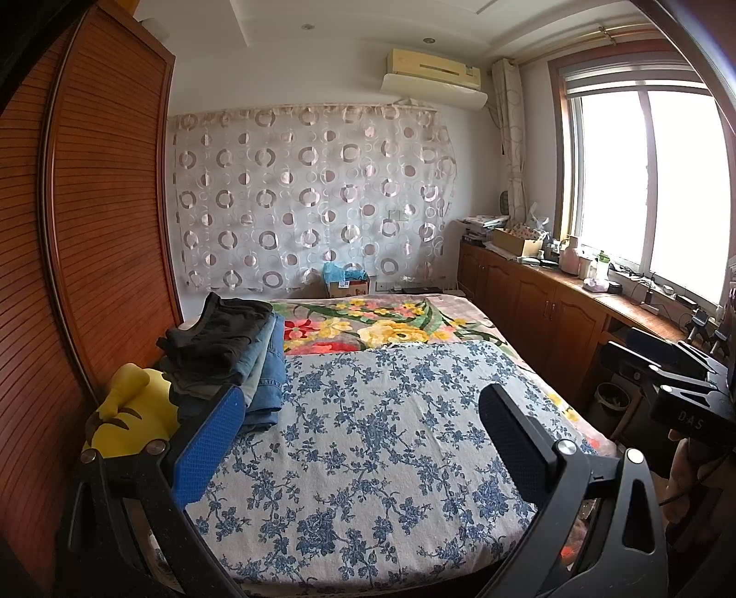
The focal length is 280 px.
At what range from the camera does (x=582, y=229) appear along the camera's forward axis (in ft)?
4.831

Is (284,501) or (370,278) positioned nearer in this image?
(284,501)

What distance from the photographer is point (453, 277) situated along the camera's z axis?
2340 millimetres

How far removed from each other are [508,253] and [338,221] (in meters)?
1.255

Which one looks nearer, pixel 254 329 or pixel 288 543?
pixel 288 543

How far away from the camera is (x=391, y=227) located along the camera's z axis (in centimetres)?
212.7

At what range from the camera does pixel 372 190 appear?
2.005 metres

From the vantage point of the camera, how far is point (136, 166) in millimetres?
726

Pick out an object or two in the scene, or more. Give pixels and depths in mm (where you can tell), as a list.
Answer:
- yellow plush toy [134, 414]: 445 mm
- brown slatted wardrobe [92, 230]
- flowered blanket [396, 327]: 1291 mm
- blue-flowered white cloth [377, 442]: 388 mm

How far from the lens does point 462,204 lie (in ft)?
7.017

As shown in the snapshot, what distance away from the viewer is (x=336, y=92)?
5.495ft

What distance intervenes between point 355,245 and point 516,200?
4.362 feet

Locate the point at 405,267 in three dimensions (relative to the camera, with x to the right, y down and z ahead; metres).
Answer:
(0.357, -0.346, 2.239)

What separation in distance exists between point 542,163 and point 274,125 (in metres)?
1.996

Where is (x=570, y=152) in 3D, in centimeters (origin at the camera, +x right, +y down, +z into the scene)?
(147.5, -111.0, 136.0)

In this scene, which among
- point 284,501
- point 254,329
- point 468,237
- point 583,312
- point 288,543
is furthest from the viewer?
point 468,237

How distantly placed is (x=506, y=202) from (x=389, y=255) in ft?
3.629

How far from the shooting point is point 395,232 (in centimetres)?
214.4
